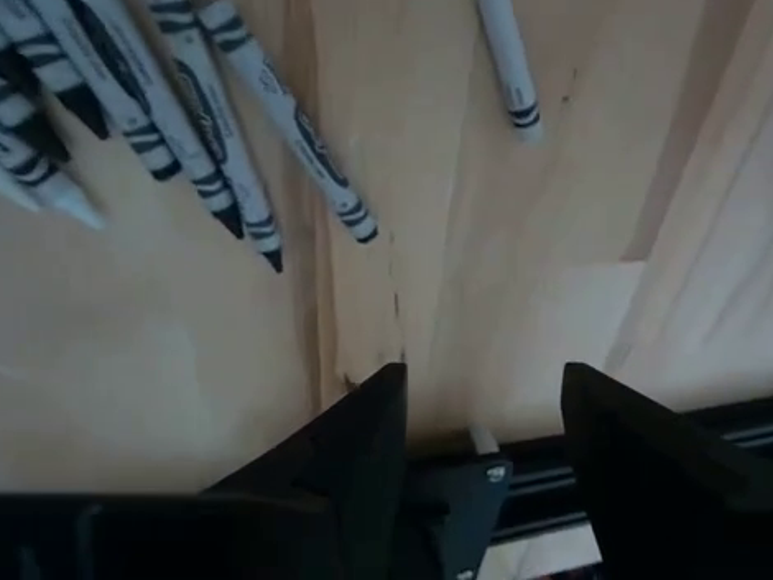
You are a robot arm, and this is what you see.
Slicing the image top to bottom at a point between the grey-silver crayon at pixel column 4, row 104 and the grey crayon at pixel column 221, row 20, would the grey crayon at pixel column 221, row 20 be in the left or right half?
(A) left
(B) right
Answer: (B)
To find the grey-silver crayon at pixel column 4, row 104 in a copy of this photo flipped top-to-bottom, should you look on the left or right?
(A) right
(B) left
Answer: (B)
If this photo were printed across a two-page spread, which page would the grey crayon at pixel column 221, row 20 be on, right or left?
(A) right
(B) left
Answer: (B)
